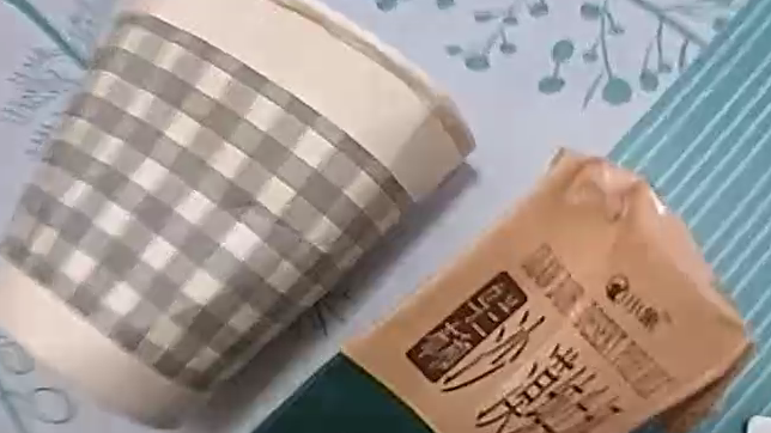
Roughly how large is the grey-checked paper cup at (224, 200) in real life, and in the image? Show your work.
Real span ≈ 8.7 cm
Edge pixels: (107, 408), (331, 11)
Apparent span = √((331 − 107)² + (408 − 11)²) = 456 px
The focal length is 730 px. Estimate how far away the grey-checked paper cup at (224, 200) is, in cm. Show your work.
Distance = focal length × real span ÷ apparent span = 730 × 8.7 ÷ 456 = 13.9 cm
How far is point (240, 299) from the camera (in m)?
0.14
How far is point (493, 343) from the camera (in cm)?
12.1
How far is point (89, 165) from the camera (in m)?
0.13
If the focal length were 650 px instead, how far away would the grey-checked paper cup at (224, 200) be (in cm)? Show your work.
Distance = focal length × real span ÷ apparent span = 650 × 8.7 ÷ 456 = 12.4 cm
